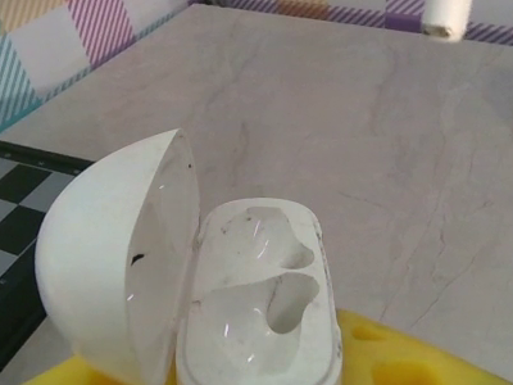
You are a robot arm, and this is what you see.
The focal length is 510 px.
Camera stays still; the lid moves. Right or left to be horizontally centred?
right
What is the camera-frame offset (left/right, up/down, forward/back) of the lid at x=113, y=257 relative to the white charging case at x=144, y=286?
0.002 m to the left, then 0.005 m up, then 0.005 m back
